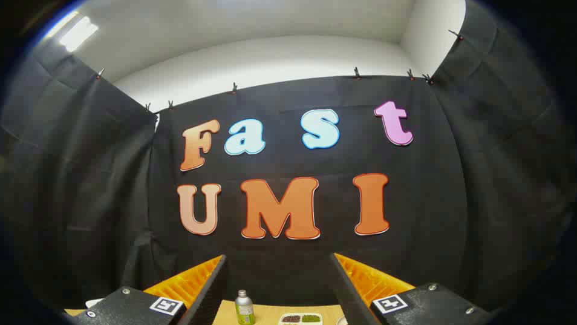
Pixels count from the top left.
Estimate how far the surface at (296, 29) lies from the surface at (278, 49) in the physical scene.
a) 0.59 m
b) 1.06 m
a
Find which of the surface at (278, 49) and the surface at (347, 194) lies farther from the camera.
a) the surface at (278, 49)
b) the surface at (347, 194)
a
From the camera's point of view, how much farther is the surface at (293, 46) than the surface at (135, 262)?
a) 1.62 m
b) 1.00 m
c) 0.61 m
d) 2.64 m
a
